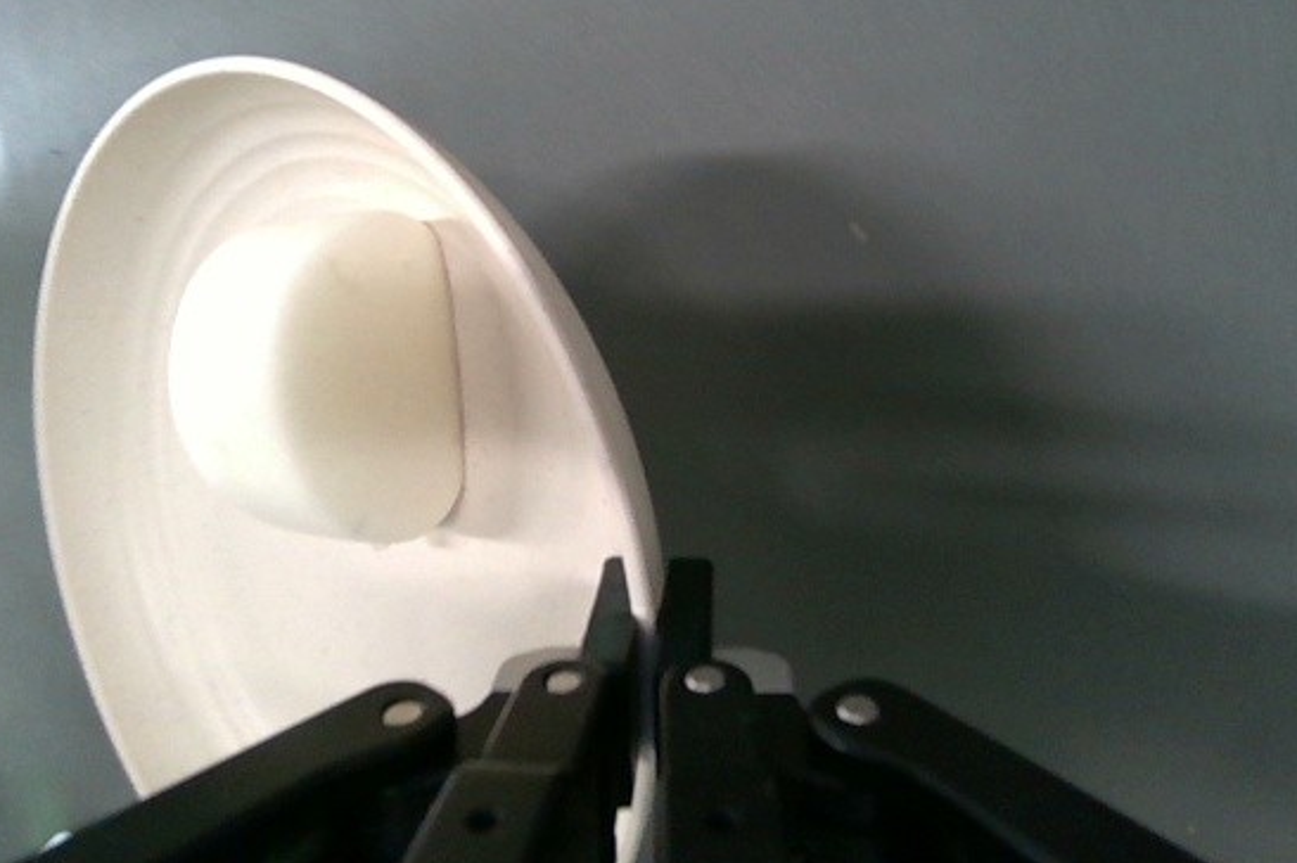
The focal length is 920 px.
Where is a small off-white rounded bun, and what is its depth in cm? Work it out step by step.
Location: (316, 375)
Opposite edges: (315, 219), (315, 532)
Size in the image = 532 − 219 = 313 px
Real size ≈ 5.4 cm
Distance from the camera = focal length × real size ÷ size in the image = 920 × 5.4 ÷ 313 = 15.9 cm
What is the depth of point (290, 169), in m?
0.19
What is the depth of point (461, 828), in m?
0.09
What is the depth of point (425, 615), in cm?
19.1
